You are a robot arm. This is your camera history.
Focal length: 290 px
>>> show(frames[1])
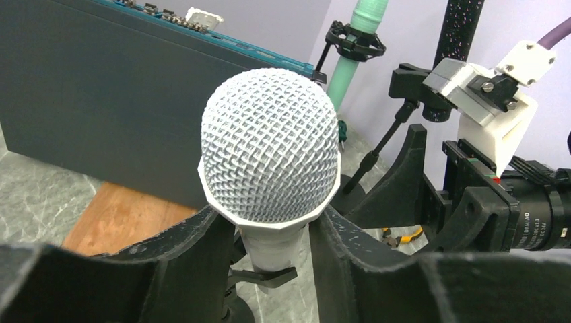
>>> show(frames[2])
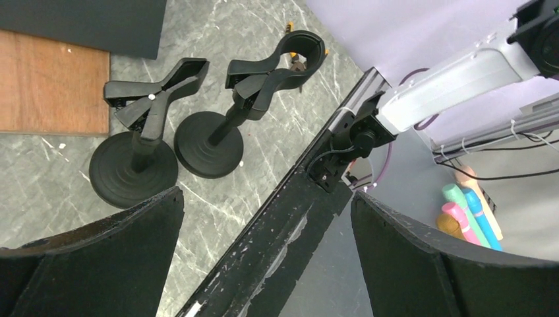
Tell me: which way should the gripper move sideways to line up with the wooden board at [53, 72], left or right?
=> left
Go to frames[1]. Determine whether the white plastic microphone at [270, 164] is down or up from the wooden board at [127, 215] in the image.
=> up
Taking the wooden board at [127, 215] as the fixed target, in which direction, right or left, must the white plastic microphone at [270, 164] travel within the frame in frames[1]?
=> left
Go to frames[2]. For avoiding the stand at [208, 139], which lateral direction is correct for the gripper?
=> right
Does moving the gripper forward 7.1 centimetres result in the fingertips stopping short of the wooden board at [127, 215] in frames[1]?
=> yes
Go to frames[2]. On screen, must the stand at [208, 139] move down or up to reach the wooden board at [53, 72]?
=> up
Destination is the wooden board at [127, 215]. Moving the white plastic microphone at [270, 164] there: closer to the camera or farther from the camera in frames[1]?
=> farther
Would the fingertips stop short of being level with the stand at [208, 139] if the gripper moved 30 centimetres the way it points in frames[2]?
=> no
